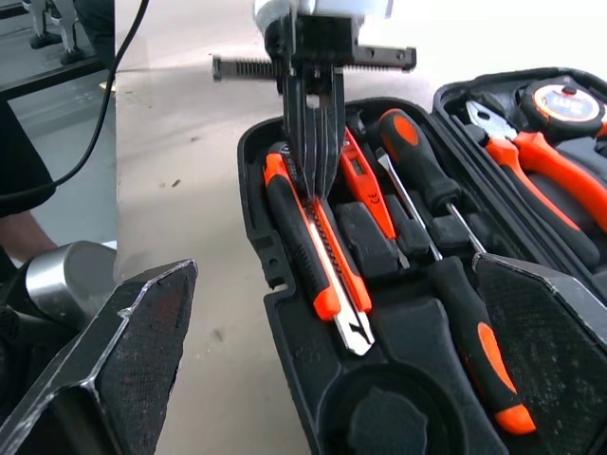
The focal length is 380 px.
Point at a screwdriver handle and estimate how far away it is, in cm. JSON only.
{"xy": [405, 141], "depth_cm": 24.5}
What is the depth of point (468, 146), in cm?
23.9
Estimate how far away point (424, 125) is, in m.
0.262
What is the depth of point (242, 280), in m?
0.220
